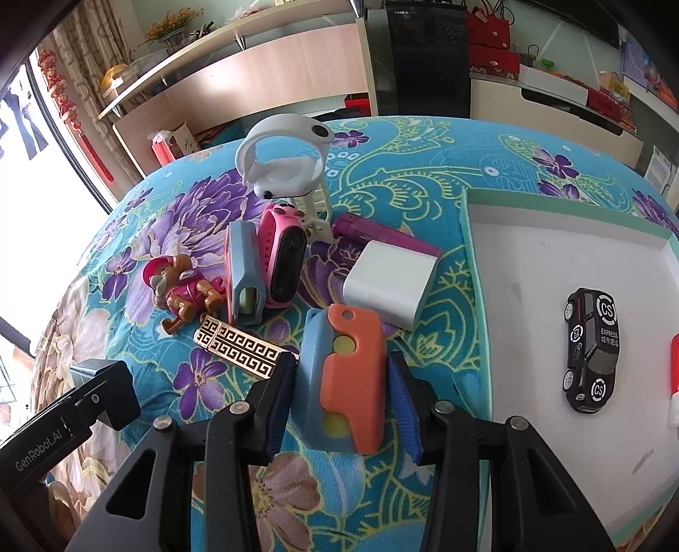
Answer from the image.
Input: What's the depth of the white charger block in this frame? Use millimetres.
Output: About 132 mm
Input: dist point (128, 350) to the white tray at (530, 254)? Use millimetres.
Output: About 326 mm
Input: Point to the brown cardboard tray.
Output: I'd need a view that shows the brown cardboard tray, and this one doesn't.
Input: camera to point (383, 468) distance pls
Use millimetres.
Output: About 102 mm
